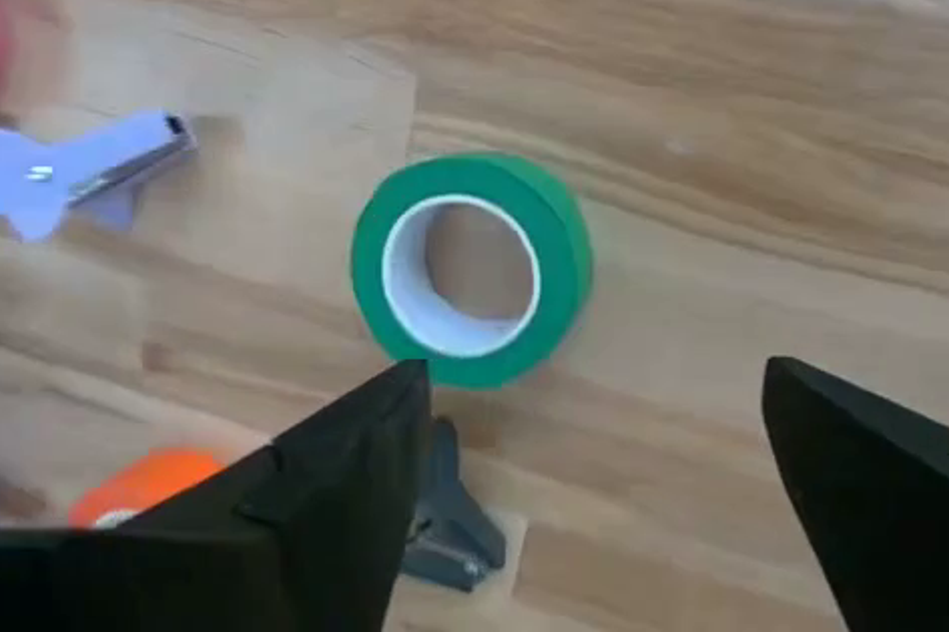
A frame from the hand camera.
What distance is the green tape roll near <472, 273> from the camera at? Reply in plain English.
Around 19.2cm.
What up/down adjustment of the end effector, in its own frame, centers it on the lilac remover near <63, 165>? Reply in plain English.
The gripper should go 2.1cm up.
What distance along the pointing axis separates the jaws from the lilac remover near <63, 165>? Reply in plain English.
About 7.9cm, forward only.
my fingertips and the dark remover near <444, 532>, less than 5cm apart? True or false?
false
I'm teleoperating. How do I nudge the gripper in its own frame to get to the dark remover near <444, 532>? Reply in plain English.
Move the gripper 4.2cm left, 8.9cm down and 6.2cm forward.
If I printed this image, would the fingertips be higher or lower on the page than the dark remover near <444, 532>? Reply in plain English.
The fingertips are higher in the image.
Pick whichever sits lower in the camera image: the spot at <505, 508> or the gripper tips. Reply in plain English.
In the camera image, the spot at <505, 508> appears lower than the gripper tips.
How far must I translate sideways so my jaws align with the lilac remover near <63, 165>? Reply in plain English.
For the lilac remover near <63, 165>: 14.3cm left.
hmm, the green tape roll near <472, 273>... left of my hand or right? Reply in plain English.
Pretty sure it's left.
